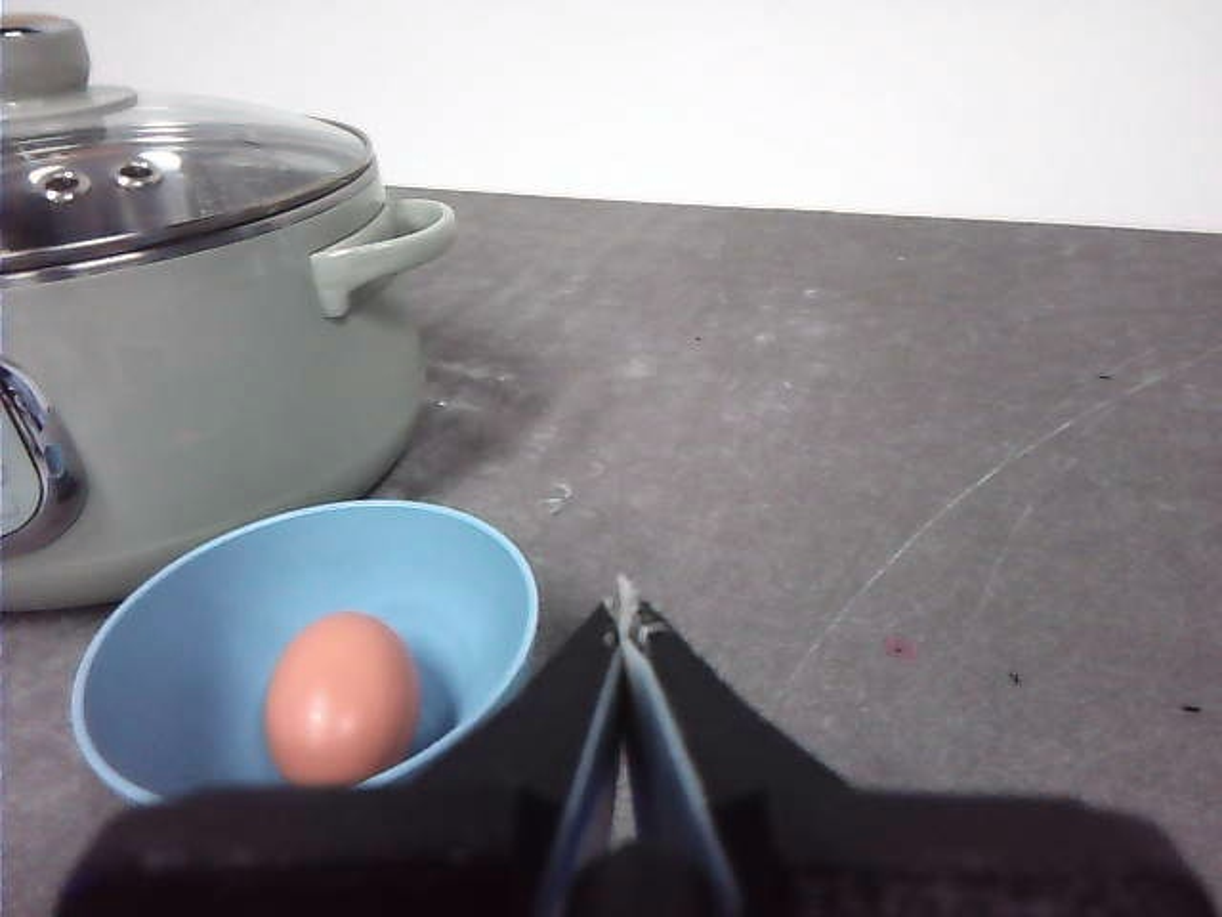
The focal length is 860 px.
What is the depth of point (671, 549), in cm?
35.4
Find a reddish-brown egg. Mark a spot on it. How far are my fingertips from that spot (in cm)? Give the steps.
Where the fingertips would meet: at (625, 622), depth ≈ 13.4 cm
Reddish-brown egg: at (340, 698), depth ≈ 24.0 cm
Forward = object depth − fingertip depth = 24.0 − 13.4 = 10.6 cm
Right of the fingertips ≈ -7.9 cm
Down from the fingertips ≈ 4.1 cm
Distance = √(forward² + right² + down²) = √(10.6² + (-7.9)² + 4.1²) = 13.8 cm
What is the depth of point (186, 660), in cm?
25.6
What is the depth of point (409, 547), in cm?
28.7
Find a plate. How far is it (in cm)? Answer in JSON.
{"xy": [449, 575], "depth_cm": 28.5}
